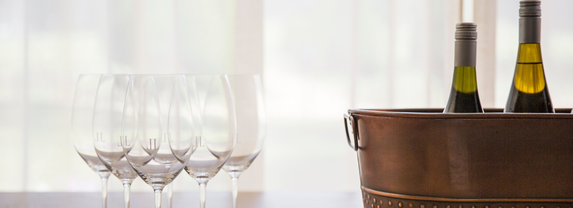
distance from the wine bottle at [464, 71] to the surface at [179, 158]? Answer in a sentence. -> A string stretched from the wine bottle at [464, 71] to the surface at [179, 158] would measure 17.8 inches.
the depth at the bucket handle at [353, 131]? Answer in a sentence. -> The bucket handle at [353, 131] lies at roughly 30.2 inches from the camera.
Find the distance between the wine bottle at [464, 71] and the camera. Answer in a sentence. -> In this image, the depth of the wine bottle at [464, 71] is roughly 35.3 inches.
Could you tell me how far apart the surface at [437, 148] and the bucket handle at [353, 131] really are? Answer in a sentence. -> Between the surface at [437, 148] and the bucket handle at [353, 131], the distance is 4.7 inches.
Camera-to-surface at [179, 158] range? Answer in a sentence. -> The surface at [179, 158] has a depth from the camera of 27.2 inches.
